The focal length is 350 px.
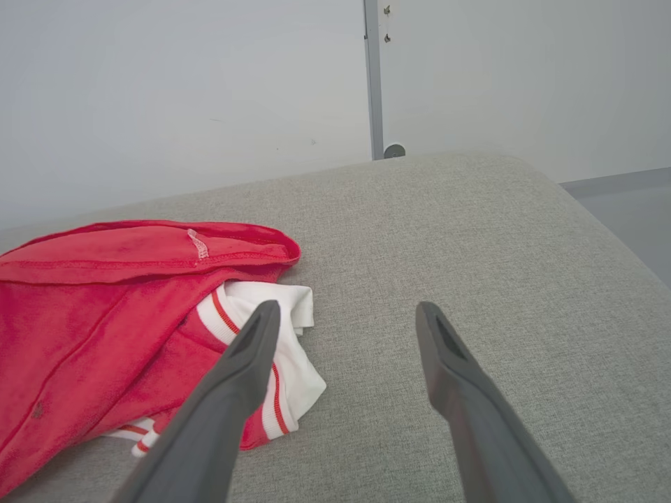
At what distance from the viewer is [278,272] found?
0.891ft

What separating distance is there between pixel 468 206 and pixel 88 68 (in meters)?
0.54

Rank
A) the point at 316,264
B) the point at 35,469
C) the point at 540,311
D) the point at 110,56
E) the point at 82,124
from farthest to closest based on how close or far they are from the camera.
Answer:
1. the point at 82,124
2. the point at 110,56
3. the point at 316,264
4. the point at 540,311
5. the point at 35,469

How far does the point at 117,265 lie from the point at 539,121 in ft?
2.53

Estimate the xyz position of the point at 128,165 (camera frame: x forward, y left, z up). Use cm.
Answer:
(58.2, 34.6, 14.5)

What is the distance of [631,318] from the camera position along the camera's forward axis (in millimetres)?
236

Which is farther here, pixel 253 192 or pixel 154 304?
pixel 253 192

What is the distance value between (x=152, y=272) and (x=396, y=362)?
164 millimetres

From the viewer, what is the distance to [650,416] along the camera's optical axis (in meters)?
0.19

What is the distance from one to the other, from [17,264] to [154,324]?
0.09 meters

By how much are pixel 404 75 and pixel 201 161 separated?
382 mm

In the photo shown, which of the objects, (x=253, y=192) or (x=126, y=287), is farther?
(x=253, y=192)

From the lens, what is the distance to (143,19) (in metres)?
0.45

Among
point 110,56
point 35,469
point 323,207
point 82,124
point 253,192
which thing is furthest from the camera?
point 82,124

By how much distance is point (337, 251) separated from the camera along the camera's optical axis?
11.89 inches

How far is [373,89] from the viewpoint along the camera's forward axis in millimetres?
579

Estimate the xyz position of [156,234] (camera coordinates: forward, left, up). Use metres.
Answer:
(0.250, 0.128, 0.012)

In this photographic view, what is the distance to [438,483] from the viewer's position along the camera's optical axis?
0.577 ft

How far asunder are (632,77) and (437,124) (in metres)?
0.37

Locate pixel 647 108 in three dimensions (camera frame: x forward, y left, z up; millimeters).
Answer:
(661, -628, 288)

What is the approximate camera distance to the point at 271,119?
1.841ft

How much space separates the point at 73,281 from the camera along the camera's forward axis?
0.679 ft

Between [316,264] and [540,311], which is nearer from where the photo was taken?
[540,311]
